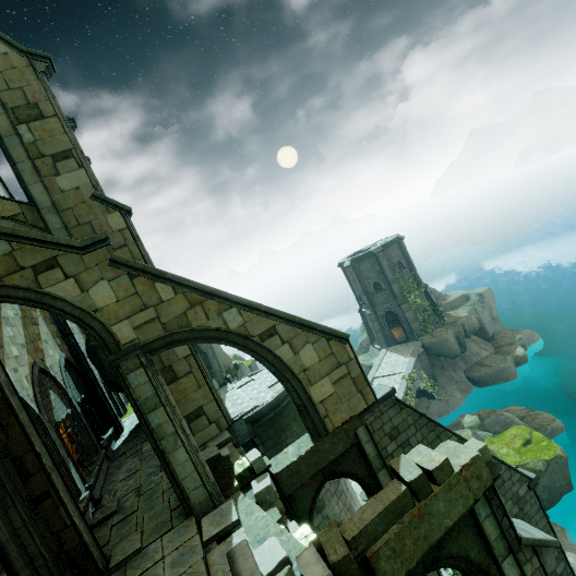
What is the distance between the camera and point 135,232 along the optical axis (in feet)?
42.9

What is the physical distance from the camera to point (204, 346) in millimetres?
19865

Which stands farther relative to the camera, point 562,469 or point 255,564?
point 562,469

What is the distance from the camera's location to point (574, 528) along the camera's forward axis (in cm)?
1885

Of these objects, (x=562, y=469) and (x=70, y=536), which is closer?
(x=70, y=536)

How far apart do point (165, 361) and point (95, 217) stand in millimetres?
5926

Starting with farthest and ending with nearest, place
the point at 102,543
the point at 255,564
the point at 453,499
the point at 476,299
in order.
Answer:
the point at 476,299 → the point at 102,543 → the point at 453,499 → the point at 255,564

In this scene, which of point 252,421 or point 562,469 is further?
point 562,469

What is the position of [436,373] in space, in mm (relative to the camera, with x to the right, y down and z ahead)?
(13670, 7876, 33007)

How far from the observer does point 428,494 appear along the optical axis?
22.4 ft

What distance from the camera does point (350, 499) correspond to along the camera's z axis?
16515 millimetres

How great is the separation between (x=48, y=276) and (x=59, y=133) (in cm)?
721

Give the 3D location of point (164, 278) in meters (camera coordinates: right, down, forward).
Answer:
(-3.32, -0.25, 9.20)

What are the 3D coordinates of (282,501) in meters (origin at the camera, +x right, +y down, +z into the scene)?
(-0.18, 5.92, 9.89)

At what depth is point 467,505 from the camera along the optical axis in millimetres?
7070

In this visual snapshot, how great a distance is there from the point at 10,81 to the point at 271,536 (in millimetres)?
16471

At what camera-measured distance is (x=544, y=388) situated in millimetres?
32140

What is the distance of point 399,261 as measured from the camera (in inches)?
1397

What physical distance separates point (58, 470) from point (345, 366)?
26.7ft

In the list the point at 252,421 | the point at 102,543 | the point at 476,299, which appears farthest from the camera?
the point at 476,299

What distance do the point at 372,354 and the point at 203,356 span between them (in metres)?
24.2

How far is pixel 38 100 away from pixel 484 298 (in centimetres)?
4032

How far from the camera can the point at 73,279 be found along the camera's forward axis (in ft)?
27.8
